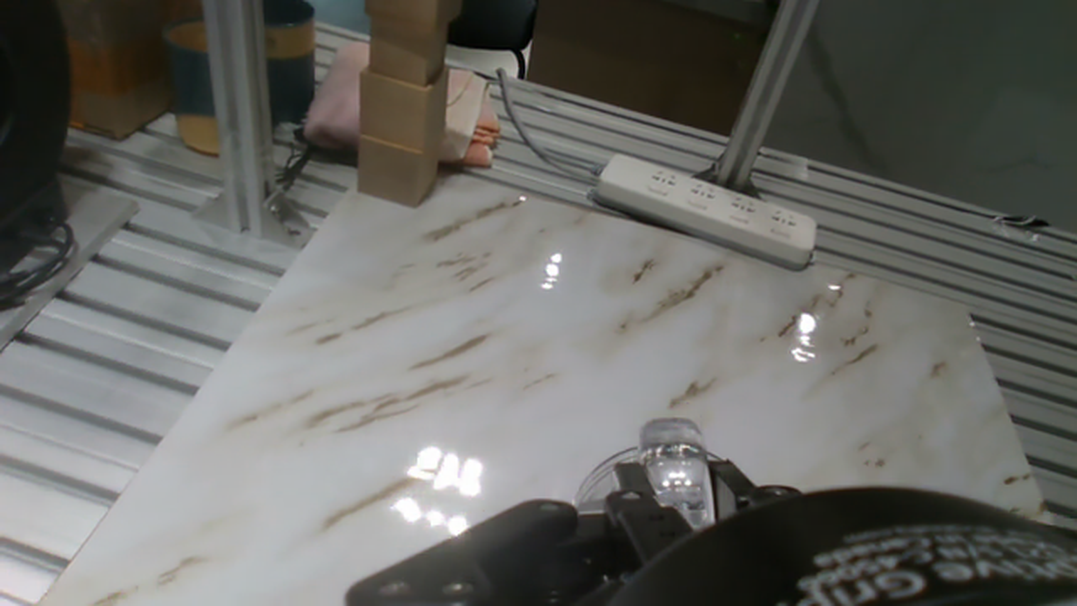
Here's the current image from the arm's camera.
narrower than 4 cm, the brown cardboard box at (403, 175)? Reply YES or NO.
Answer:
NO
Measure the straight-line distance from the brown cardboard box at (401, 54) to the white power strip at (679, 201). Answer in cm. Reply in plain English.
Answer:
roughly 30.3 cm
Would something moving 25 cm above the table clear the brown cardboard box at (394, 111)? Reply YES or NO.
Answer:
YES
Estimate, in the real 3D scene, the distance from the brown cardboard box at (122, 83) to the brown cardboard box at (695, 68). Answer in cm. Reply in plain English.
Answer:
About 180.1 cm apart.
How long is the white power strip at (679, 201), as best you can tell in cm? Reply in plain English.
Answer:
It's about 22.1 cm long.
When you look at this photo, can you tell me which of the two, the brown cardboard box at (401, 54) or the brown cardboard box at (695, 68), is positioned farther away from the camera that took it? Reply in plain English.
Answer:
The brown cardboard box at (695, 68) is farther.
